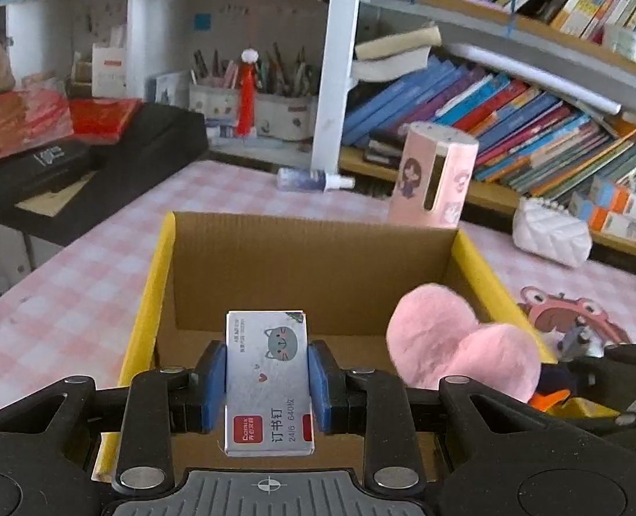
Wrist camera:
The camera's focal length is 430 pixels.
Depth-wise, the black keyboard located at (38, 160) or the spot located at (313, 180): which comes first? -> black keyboard
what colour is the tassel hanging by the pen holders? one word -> Red
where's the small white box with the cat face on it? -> between the gripper's jaws
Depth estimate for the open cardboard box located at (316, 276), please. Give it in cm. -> 36.1
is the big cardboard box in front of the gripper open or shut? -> The cardboard box is open at the top.
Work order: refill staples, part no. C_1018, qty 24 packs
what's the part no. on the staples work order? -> The part number is C_1018.
